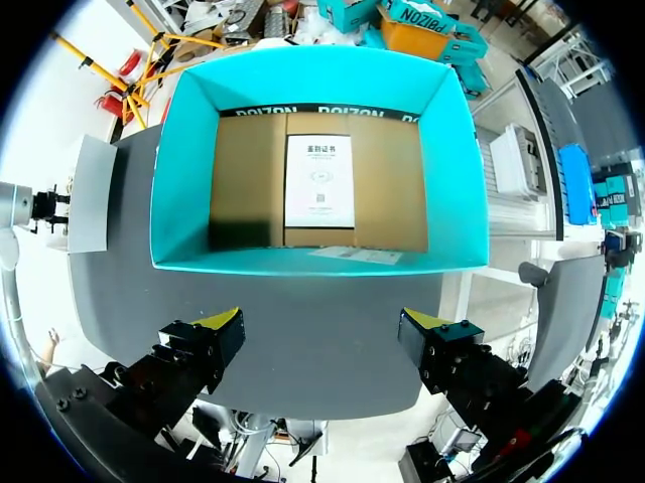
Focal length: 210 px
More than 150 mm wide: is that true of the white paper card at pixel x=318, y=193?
Nope.

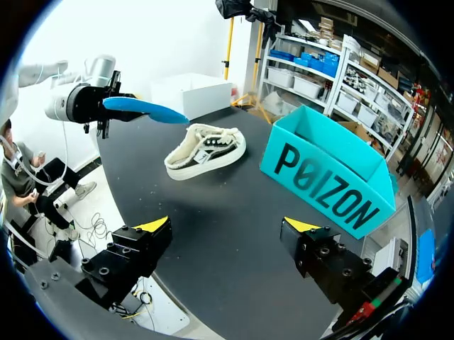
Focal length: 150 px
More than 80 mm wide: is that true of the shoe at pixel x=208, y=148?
Yep.

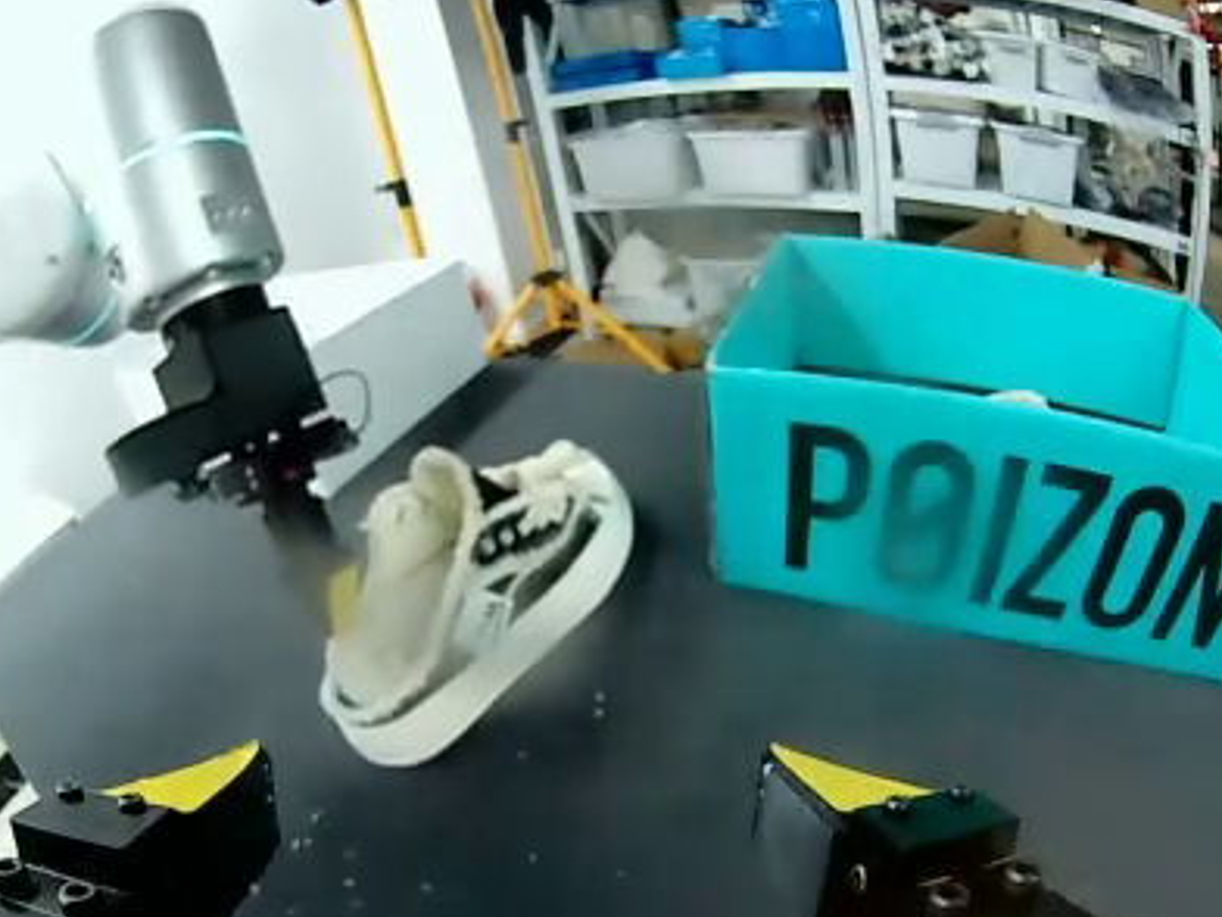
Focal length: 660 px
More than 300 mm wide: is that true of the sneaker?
Nope.

